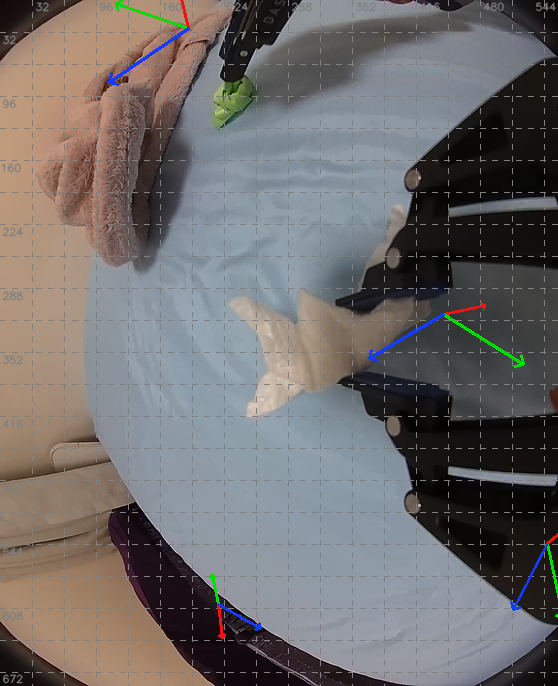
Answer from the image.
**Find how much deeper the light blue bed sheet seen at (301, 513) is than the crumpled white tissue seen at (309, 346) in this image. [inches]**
2.6

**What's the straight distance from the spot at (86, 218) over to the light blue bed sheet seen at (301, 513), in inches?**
13.0

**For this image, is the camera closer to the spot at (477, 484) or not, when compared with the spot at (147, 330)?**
yes

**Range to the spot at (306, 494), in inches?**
6.5

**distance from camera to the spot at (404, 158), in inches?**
4.3

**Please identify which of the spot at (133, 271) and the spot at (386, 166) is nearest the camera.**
spot at (386, 166)

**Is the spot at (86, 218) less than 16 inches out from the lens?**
yes

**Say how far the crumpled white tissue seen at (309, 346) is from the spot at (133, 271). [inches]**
11.7

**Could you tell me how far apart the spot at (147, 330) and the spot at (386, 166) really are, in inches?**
11.1

